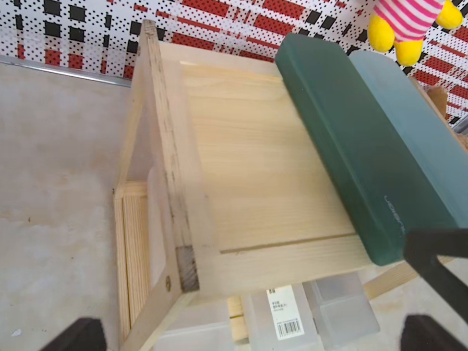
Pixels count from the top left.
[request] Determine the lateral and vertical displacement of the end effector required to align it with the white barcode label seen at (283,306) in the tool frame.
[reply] right: 3.4 centimetres, down: 21.1 centimetres
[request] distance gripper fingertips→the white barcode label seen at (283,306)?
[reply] roughly 27.9 centimetres
